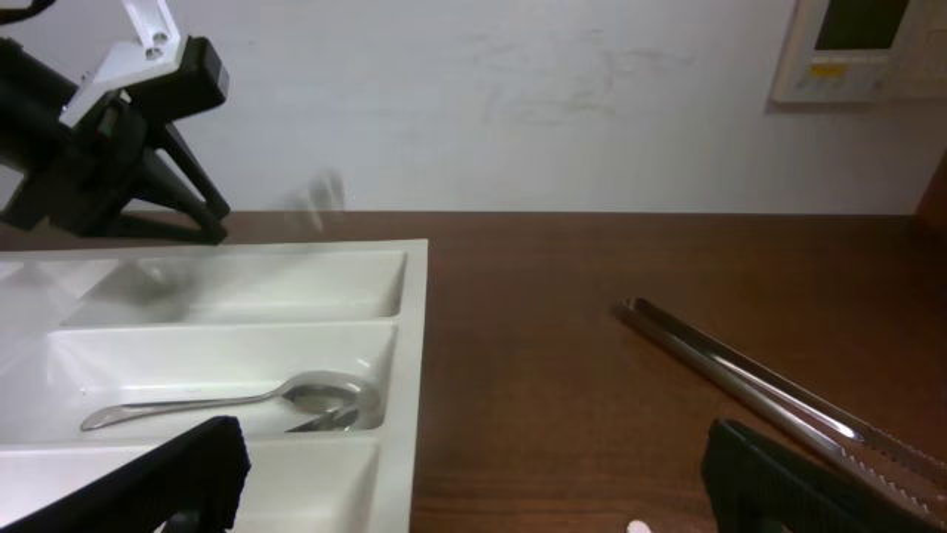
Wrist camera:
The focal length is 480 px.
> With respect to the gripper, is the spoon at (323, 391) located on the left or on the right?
Left
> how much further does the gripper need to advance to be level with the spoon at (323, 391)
0.191 meters
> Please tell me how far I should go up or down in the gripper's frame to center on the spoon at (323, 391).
Down: 0.145 meters
